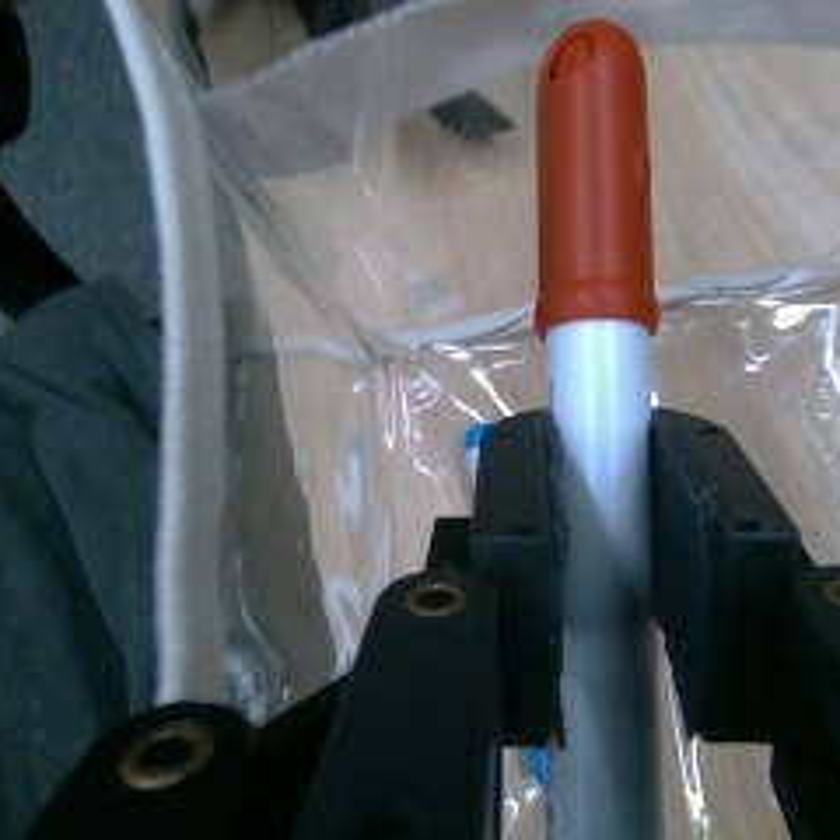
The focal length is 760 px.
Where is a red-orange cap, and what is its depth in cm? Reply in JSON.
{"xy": [589, 110], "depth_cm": 11.8}
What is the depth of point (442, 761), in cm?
5.3
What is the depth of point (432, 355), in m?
0.306
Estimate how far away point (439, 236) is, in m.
0.318
